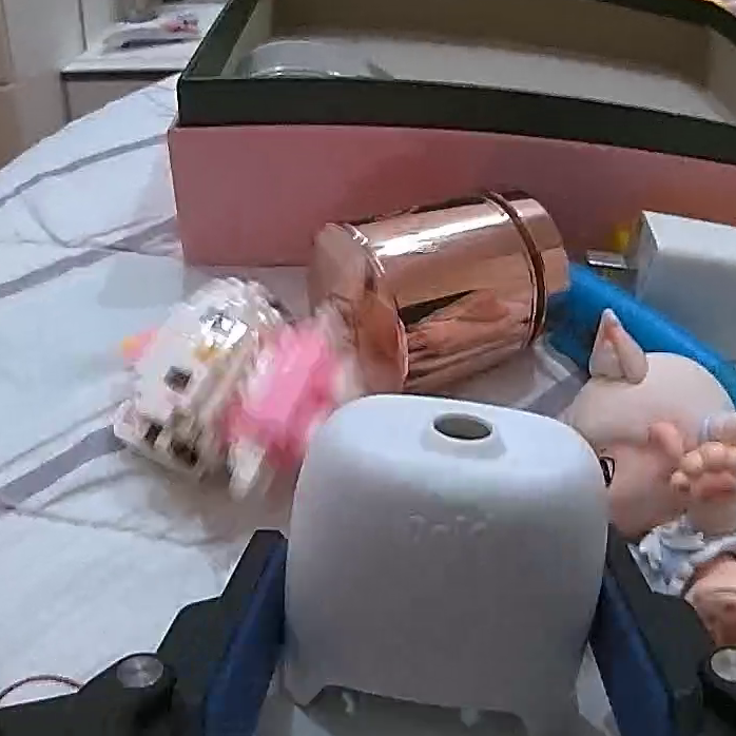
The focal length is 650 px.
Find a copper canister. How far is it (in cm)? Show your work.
Location: (446, 289)
Opposite edges: (340, 315), (567, 269)
Apparent span = √((567 - 340)² + (315 - 269)²) = 232 px
Physical span ≈ 5.5 cm
Distance from the camera = focal length · physical span / apparent span = 650 · 5.5 / 232 = 15.4 cm
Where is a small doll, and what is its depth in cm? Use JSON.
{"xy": [657, 418], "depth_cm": 12.4}
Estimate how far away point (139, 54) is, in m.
0.996
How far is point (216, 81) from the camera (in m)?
0.150
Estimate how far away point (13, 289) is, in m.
0.165
